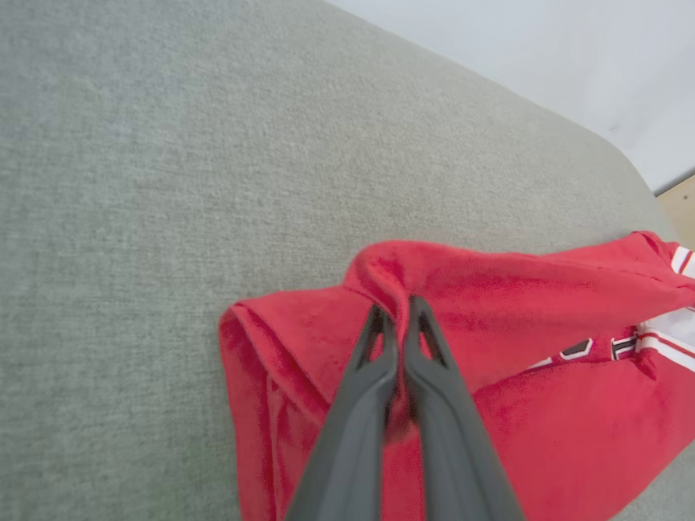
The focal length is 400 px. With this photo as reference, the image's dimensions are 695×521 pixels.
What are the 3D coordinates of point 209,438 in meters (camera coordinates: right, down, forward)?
(-0.043, 0.056, 0.129)

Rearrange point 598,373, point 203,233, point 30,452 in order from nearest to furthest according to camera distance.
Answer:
point 30,452 → point 203,233 → point 598,373

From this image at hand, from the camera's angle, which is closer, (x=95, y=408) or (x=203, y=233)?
(x=95, y=408)

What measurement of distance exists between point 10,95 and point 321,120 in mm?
133

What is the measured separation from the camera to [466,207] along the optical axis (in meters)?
0.246

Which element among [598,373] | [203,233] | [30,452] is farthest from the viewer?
[598,373]

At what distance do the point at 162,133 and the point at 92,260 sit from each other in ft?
0.218

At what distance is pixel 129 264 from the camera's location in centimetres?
14.2

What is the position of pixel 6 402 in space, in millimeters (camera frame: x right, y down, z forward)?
(-90, 38, 111)

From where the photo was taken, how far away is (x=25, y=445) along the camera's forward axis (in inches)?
4.26

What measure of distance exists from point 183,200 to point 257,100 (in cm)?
7.7

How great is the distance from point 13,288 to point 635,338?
1.053 feet

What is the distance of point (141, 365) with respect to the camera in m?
0.129

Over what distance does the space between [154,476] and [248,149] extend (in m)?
0.137

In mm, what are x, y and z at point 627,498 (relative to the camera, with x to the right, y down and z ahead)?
(144, 124, 189)

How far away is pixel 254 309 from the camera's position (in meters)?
0.138

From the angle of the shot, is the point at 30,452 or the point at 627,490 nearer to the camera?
the point at 30,452

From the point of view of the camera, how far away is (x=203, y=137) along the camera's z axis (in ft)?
0.605

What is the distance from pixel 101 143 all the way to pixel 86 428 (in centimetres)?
10.5

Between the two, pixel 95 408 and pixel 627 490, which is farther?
pixel 627 490

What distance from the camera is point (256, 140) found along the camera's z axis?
0.198 m

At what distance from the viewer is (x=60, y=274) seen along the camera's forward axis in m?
0.131

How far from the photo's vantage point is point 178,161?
0.172 m
